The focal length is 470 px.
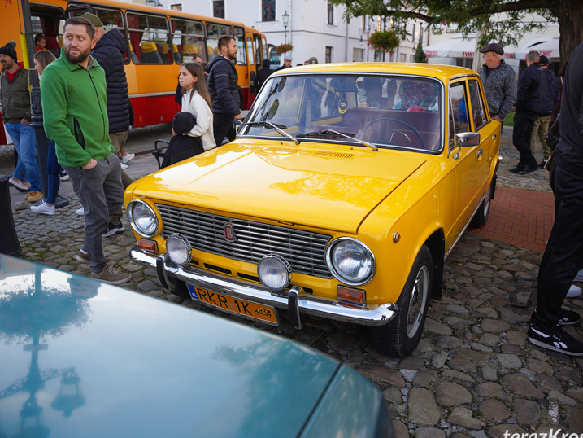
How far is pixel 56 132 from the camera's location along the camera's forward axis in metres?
3.43

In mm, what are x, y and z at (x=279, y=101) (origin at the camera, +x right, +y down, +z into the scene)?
(-106, -1013, 4031)

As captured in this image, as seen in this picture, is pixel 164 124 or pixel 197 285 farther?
pixel 164 124

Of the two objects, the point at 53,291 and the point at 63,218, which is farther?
the point at 63,218

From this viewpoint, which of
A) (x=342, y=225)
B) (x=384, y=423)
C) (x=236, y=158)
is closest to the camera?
(x=384, y=423)

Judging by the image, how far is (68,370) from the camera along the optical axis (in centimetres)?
120

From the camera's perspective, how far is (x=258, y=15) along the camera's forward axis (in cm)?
3517

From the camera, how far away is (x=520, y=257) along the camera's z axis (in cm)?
472

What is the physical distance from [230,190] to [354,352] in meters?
1.35

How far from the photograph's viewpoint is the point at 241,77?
50.4ft

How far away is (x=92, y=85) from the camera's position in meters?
3.71

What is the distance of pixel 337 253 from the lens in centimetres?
248

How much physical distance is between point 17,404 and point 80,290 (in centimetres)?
56

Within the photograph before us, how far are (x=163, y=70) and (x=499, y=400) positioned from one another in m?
11.3

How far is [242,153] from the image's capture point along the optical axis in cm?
363

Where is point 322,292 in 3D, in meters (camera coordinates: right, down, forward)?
(0.17, 0.42, 2.64)

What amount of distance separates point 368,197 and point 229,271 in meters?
0.98

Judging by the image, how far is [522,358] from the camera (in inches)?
120

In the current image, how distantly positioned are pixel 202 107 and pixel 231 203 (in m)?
2.54

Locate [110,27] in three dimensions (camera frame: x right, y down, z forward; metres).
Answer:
(-4.08, -4.33, 10.53)

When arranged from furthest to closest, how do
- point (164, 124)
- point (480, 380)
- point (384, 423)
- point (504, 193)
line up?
point (164, 124) > point (504, 193) > point (480, 380) > point (384, 423)

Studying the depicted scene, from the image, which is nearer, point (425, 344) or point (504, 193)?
point (425, 344)

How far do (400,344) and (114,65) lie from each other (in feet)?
14.9
